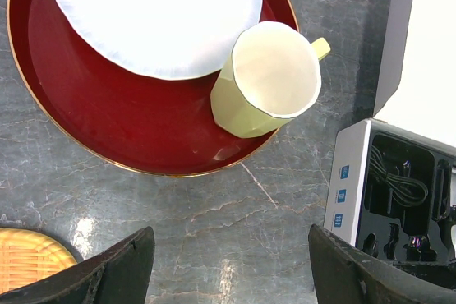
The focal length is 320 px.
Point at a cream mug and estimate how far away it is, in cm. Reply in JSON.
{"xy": [269, 81], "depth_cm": 32.0}
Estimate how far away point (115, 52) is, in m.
0.299
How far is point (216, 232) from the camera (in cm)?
36.0
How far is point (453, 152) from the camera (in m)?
0.412
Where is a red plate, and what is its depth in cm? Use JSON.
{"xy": [149, 125], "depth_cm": 34.2}
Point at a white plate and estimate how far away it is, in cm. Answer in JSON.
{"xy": [165, 37], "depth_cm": 32.9}
